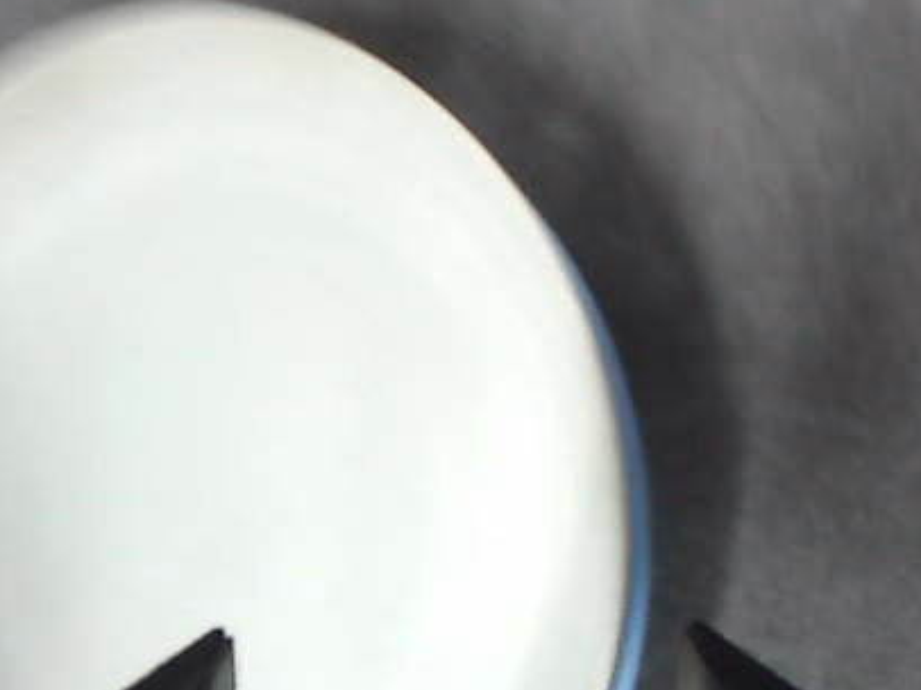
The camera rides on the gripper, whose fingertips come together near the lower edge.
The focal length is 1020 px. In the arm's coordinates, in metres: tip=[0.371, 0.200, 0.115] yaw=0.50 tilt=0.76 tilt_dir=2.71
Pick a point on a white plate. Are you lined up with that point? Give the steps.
White plate: at (187, 464)
Going straight down, the gripper lands at: (612, 656)
Gap right in the image ≈ -0.105 m
Gap up in the image ≈ 0.041 m
Image right, in the arm's axes = (cos(yaw), sin(yaw)) = (cos(0.50), sin(0.50)) = (0.878, 0.479)
Image up, in the arm's axes = (-sin(yaw), cos(yaw)) = (-0.479, 0.878)
Move = gap right · image right + gap up · image up = -0.105 · (0.878, 0.479) + 0.041 · (-0.479, 0.878) = (-0.112, -0.014) m
Target = tip + move = (0.371, 0.200) + (-0.112, -0.014) = (0.259, 0.186) m
Distance to move = √((-0.112)² + (-0.014)²) = 0.113 m
Lined up (within 0.02 m)? 0.113 ≥ 0.02, so no
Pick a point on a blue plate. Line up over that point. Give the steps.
Blue plate: at (627, 557)
Going straight down, the gripper lands at: (612, 656)
Gap right in the image ≈ 0.004 m
Gap up in the image ≈ 0.016 m
Image right, in the arm's axes = (cos(yaw), sin(yaw)) = (cos(0.50), sin(0.50)) = (0.878, 0.479)
Image up, in the arm's axes = (-sin(yaw), cos(yaw)) = (-0.479, 0.878)
Move = gap right · image right + gap up · image up = 0.004 · (0.878, 0.479) + 0.016 · (-0.479, 0.878) = (-0.004, 0.016) m
Target = tip + move = (0.371, 0.200) + (-0.004, 0.016) = (0.367, 0.216) m
Distance to move = √((-0.004)² + 0.016²) = 0.016 m
Already lined up (within 0.02 m)? 0.016 < 0.02, so yes
